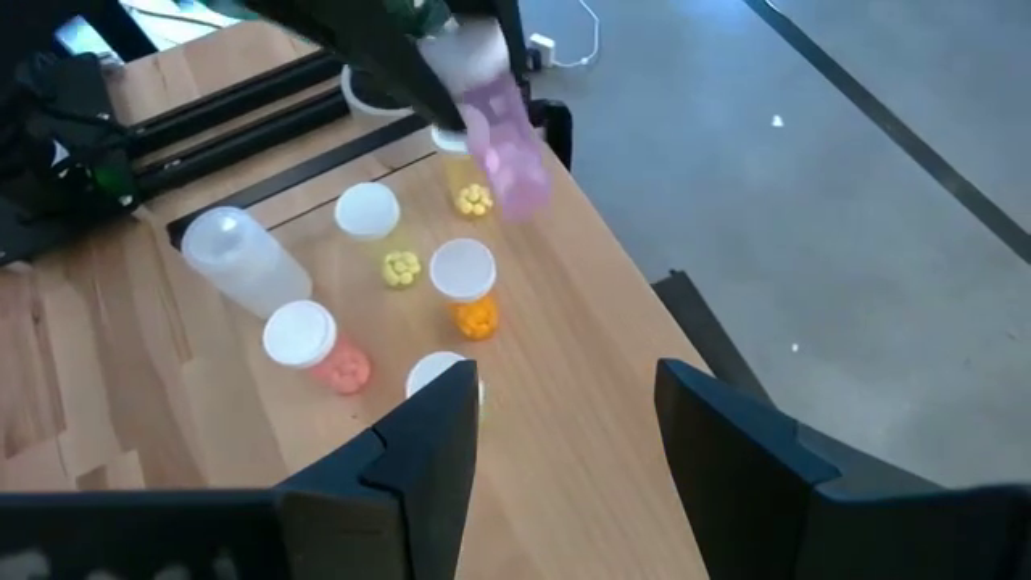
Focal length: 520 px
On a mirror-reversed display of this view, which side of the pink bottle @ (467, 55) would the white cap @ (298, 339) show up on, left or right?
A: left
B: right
B
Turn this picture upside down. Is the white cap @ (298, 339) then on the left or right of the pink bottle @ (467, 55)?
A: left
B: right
B
